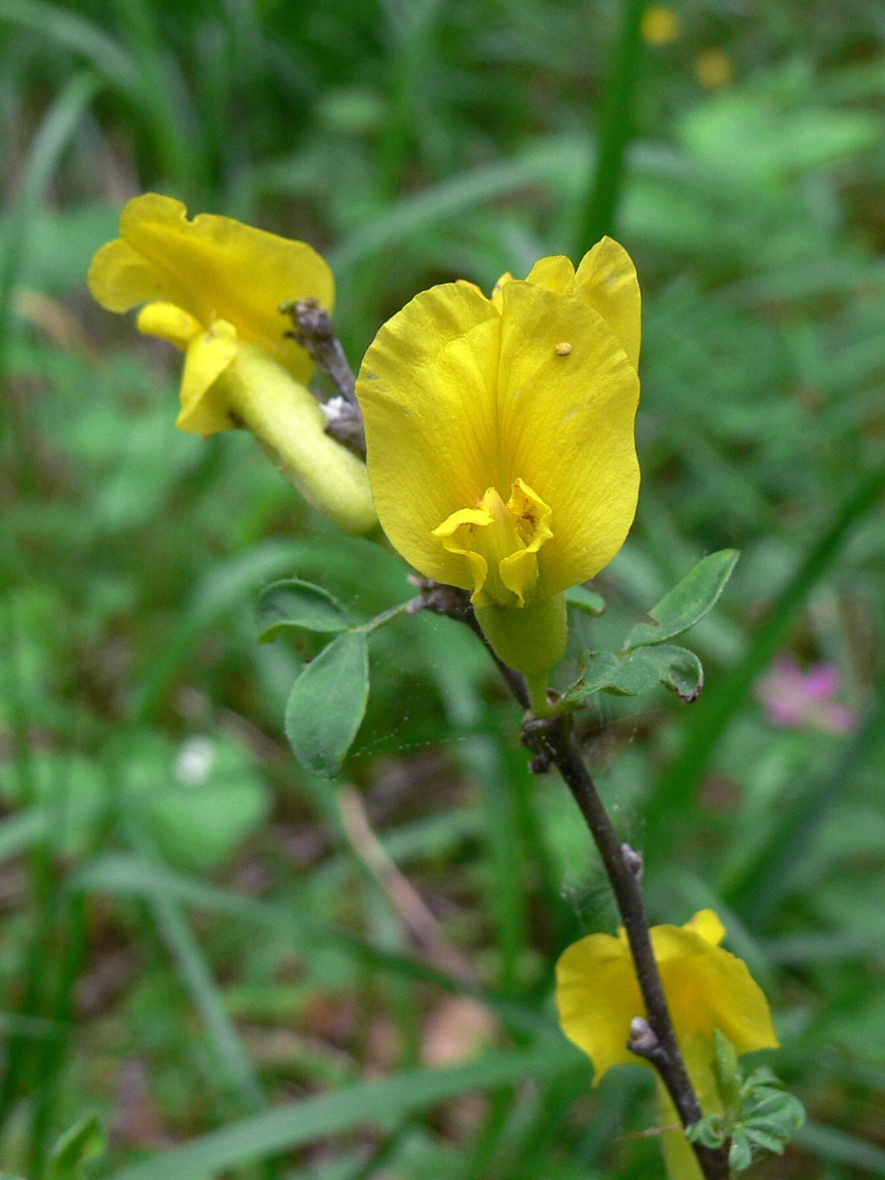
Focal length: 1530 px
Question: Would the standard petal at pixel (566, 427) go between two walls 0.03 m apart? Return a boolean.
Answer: true

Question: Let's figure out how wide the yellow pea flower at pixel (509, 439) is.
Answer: about 0.015 m

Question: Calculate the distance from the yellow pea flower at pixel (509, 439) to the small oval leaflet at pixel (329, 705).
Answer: about 0.019 m

